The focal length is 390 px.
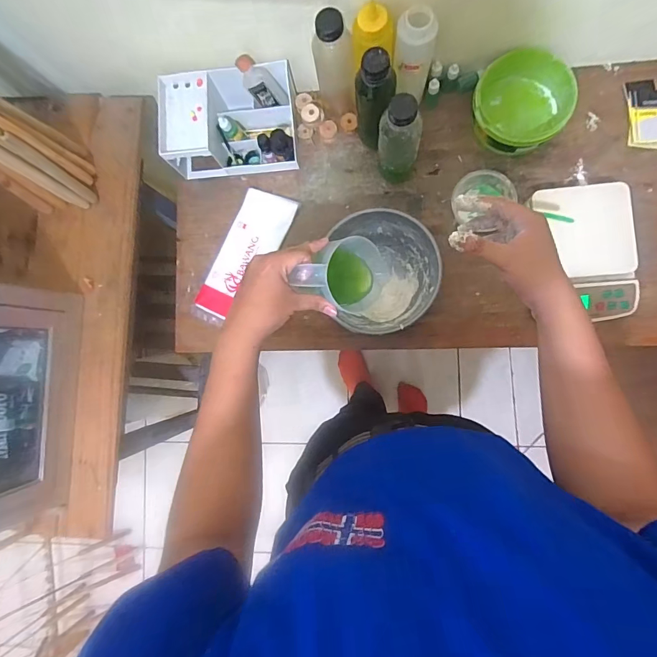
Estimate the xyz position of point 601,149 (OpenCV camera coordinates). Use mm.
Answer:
(479, -313, 690)

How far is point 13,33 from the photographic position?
2.064 feet

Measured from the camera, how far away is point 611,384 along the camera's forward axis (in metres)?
0.40

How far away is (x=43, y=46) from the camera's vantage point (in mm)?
656

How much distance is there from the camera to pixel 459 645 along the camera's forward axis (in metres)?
0.20

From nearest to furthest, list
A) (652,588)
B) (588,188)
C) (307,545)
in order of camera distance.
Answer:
(652,588) → (307,545) → (588,188)

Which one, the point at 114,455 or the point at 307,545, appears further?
the point at 114,455

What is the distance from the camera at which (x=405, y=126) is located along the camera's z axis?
57.2 centimetres

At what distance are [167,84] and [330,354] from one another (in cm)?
94.5

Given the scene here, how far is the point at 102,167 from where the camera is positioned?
71.3 cm

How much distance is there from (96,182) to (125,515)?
1.35 metres

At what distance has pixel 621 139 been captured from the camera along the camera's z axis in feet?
2.24

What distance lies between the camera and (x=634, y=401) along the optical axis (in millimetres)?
924

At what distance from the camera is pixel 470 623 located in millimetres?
207

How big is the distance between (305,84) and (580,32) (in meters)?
0.50

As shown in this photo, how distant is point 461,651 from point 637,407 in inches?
38.52

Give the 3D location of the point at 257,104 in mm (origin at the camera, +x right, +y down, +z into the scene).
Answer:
(-128, -402, 709)

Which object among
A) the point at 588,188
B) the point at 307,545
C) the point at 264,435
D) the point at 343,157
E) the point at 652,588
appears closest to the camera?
the point at 652,588

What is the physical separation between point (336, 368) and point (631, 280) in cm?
94.2

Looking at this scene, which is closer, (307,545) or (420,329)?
(307,545)

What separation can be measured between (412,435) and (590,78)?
72.4cm

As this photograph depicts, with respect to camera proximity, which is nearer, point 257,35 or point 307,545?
point 307,545

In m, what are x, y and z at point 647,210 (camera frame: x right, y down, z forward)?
(0.537, -0.198, 0.662)
